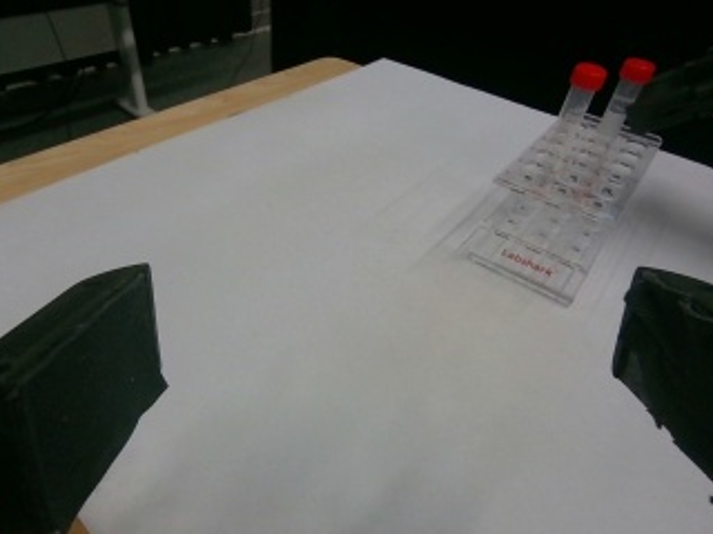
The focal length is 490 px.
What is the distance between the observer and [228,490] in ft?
0.738

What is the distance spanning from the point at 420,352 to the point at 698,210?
1.102 ft

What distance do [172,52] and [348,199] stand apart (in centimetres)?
227.6

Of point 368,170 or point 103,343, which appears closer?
point 103,343

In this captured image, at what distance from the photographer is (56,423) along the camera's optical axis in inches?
2.42

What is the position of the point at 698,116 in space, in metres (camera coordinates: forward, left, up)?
(0.346, -0.241, 0.106)

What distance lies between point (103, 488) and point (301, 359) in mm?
119

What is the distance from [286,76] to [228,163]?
278 millimetres

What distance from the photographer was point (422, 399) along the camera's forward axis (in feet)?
0.898

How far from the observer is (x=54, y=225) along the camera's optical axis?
1.169 ft

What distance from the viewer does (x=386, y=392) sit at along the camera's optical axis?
0.275 m

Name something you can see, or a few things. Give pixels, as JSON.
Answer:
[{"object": "clear plastic rack", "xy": [567, 210]}]

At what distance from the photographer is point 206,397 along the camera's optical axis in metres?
0.261

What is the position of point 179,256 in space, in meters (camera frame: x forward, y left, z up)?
(0.343, 0.127, 0.007)

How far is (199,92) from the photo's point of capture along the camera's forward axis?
79.05 inches

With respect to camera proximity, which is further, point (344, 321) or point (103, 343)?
point (344, 321)

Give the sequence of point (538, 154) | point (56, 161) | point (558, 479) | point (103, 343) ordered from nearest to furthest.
point (103, 343) → point (558, 479) → point (538, 154) → point (56, 161)

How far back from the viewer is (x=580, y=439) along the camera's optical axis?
0.865 feet
